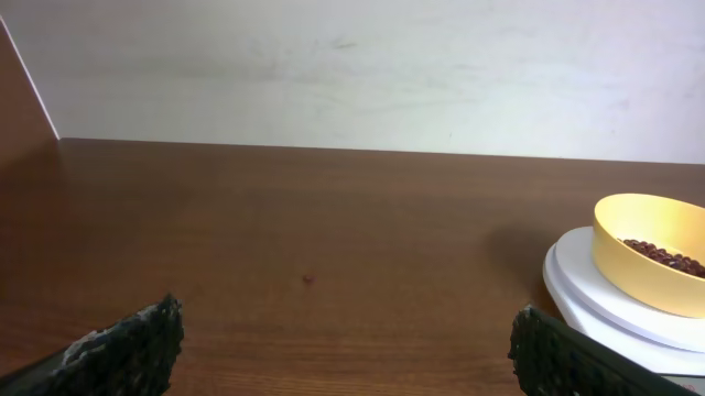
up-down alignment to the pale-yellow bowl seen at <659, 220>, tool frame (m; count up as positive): -0.09
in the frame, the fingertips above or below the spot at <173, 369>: above
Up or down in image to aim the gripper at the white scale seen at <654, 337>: down
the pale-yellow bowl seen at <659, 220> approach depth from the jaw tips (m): 0.22
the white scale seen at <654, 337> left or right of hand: right
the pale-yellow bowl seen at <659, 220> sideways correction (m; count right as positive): 0.28
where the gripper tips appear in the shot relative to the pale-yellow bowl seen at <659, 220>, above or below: below
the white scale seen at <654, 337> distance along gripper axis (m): 0.12
